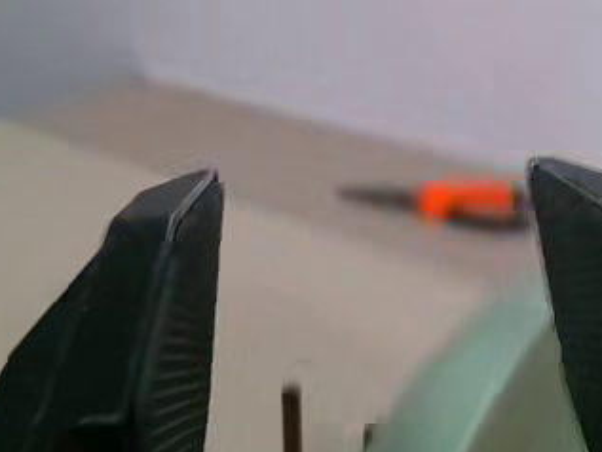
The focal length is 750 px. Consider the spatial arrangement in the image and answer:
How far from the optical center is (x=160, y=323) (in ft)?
0.22

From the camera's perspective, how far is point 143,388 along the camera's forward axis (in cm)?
6.3

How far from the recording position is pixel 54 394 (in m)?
0.06

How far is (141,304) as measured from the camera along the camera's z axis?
68mm

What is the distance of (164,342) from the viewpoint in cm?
6.7

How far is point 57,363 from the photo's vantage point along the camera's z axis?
0.07m

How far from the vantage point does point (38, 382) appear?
64 millimetres
